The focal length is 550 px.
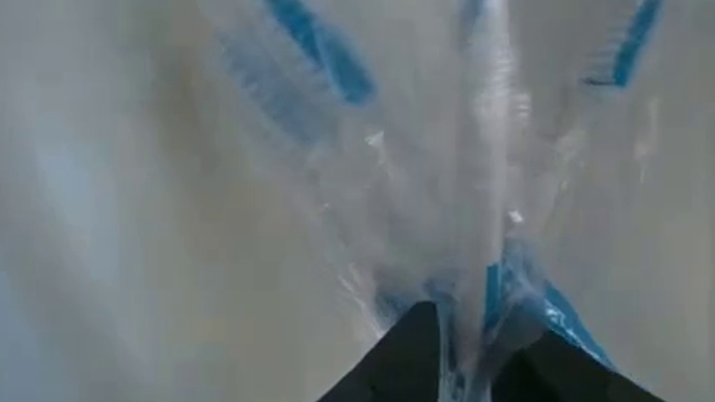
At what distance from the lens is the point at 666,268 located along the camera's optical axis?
0.455 ft

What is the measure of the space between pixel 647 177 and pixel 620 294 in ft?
0.10

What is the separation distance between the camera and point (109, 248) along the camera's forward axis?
0.14 meters

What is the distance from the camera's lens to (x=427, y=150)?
0.13 m

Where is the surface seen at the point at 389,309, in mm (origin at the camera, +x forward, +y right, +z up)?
(128, 8, -26)

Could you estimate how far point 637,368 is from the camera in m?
0.15

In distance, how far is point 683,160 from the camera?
0.13 m

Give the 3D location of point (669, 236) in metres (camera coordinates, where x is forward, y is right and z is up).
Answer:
(0.136, 0.083, -0.009)

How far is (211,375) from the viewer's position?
14.2 centimetres

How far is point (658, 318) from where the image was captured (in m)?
0.14

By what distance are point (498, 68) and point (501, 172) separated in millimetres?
24

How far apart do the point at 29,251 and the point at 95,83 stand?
0.04 m

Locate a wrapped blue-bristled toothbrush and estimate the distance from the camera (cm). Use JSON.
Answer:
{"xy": [471, 277], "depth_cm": 11.3}

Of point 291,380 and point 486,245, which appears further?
point 291,380

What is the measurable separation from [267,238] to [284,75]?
0.04 metres

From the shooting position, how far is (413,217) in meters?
0.13

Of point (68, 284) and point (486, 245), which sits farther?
point (68, 284)
